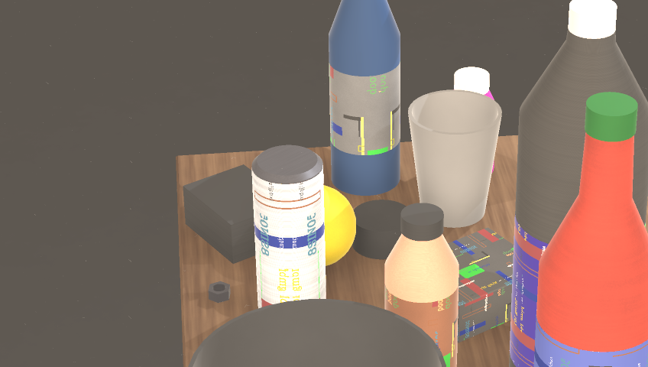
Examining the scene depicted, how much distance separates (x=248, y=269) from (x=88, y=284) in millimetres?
1512

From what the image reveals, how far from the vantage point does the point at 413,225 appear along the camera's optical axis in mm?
1260

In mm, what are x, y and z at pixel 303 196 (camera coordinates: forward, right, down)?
(1341, -15, 9)

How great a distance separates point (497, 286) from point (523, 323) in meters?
0.124

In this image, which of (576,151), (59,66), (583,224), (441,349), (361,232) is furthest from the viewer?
(59,66)

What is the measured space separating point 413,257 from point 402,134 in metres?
2.087

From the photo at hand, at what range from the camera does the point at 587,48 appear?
1158 millimetres

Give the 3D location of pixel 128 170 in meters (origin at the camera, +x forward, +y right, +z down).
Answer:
(3.255, -0.348, -0.022)

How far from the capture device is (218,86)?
352.4 cm

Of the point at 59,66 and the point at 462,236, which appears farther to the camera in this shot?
the point at 59,66

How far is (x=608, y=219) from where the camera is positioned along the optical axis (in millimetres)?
1087

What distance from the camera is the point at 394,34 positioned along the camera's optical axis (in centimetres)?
150.6

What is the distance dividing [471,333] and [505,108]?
2.073m

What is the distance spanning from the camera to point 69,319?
9.386 ft

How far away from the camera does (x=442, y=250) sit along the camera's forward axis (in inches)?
50.16

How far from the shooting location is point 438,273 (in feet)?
4.173

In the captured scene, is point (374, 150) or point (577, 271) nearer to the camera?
point (577, 271)

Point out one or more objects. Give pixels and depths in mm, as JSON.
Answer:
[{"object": "cap", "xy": [377, 228], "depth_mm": 1469}, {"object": "bottle", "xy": [425, 277], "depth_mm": 1270}]
